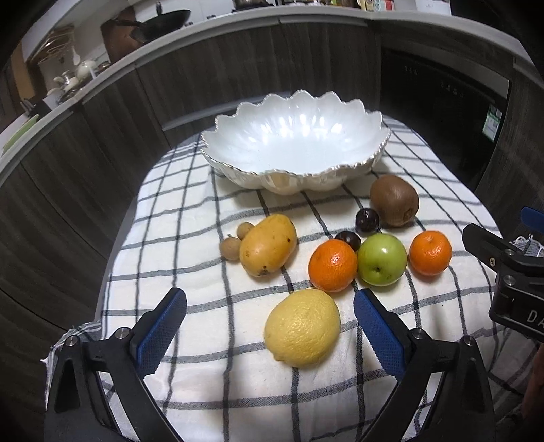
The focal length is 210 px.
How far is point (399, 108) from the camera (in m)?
0.595
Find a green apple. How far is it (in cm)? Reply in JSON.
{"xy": [382, 260], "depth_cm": 15.4}
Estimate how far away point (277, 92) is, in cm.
72.1
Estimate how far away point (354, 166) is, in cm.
20.2
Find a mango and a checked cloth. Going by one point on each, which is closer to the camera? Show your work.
Mango: pixel (269, 244), depth: about 19.1 cm
Checked cloth: pixel (216, 384), depth: about 14.4 cm
Compare the depths: 14.4 < 19.1
Closer: checked cloth
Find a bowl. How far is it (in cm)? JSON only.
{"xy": [295, 143], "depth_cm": 34.1}
